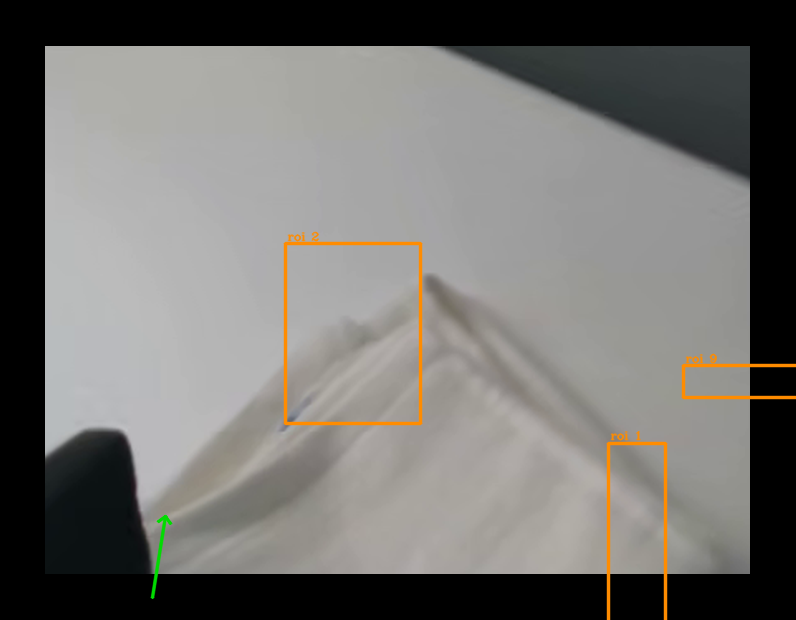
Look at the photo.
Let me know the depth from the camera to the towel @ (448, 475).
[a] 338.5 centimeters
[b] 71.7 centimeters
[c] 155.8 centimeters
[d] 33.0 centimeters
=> d
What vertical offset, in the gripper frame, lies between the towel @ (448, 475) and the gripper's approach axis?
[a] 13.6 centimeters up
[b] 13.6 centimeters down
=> b
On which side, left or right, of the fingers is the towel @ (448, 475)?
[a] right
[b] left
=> b
